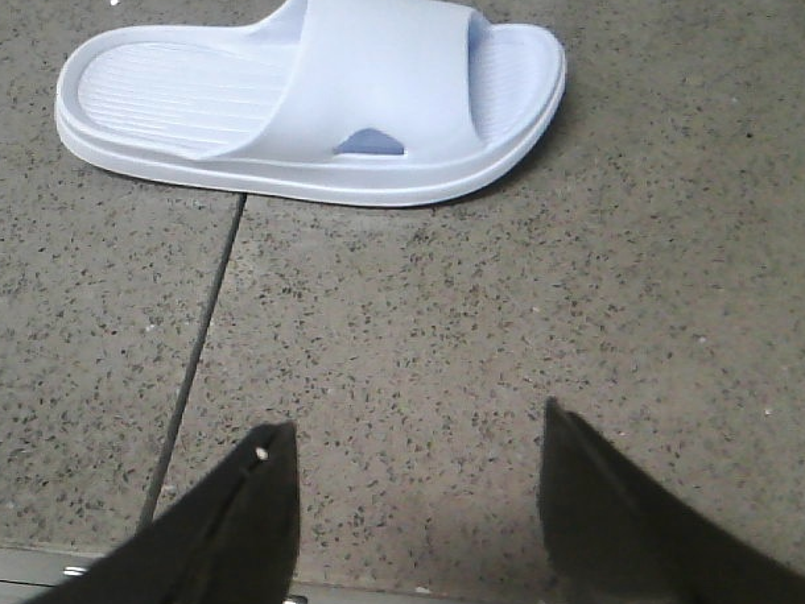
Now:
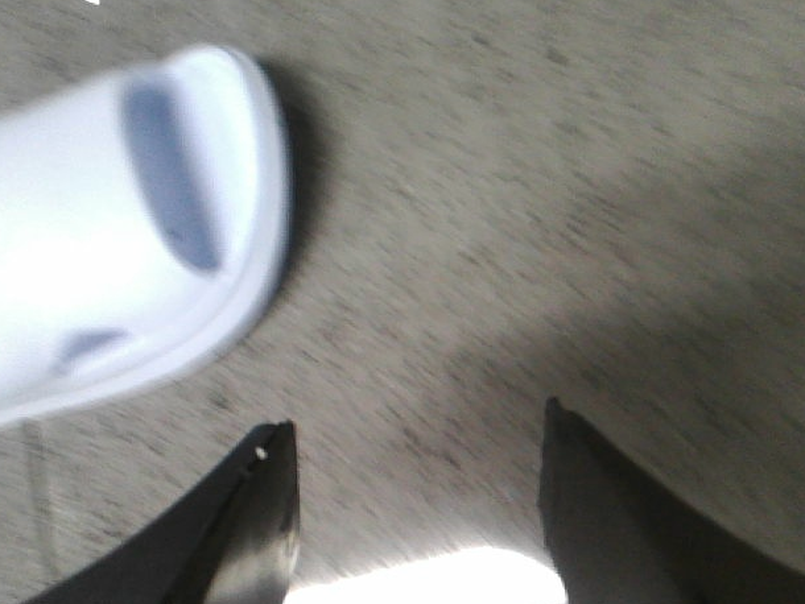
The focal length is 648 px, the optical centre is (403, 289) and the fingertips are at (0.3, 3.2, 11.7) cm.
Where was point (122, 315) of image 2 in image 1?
[411, 134]
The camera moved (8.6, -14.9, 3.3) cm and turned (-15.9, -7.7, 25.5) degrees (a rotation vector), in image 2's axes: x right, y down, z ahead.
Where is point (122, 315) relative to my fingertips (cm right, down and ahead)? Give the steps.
In image 1: (411, 134)
Lens distortion: small
With the camera's turn undone = (411, 134) rotated by (15.9, 7.7, -25.5) degrees = (383, -77)
Shift in y = -77 - 315 = -392 px
Pixels from centre = -77 - 289 = -366 px
Depth = (focal length × move down - pixels from centre × move ahead) / shift = (648 × (-14.9) - (-366) × 3.3) / (-392) = (-9655.2 - (-1207.8)) / (-392) = -8447.4 / (-392) = 21.5 cm
Right of the camera = (x - centre x) × depth / focal length = (122 - 403) × 21.5 / 648 = -9.3 cm
Down from the camera = (y - centre y) × depth / focal length = (315 - 289) × 21.5 / 648 = 0.9 cm
Offset = (right, down, depth) - fingertips = (-9.3, 0.9, 21.5) - (0.3, 3.2, 11.7) = (-9.6, -2.3, 9.8) cm
Between the fingers? no
